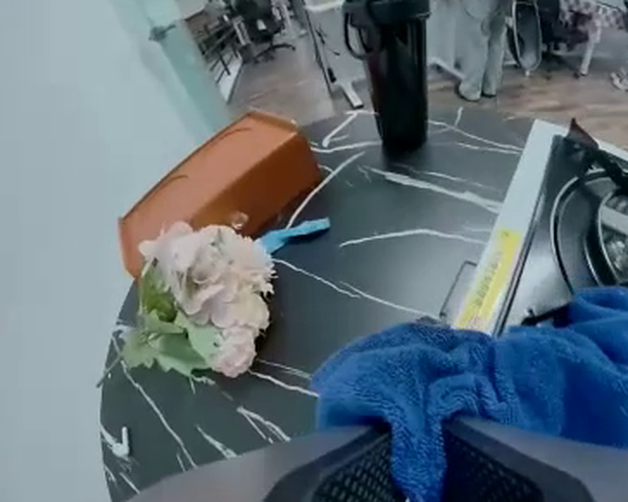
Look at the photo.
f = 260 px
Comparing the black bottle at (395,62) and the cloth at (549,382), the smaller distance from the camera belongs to the cloth.
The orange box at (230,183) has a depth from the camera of 12 inches.
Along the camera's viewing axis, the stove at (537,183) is 6 inches out.
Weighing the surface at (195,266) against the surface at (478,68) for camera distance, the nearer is the surface at (195,266).
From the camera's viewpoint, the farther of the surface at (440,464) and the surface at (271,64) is the surface at (271,64).
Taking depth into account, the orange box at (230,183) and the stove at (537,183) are 12 inches apart.
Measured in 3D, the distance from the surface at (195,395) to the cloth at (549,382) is 12 inches.
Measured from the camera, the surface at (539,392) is 3 inches away.
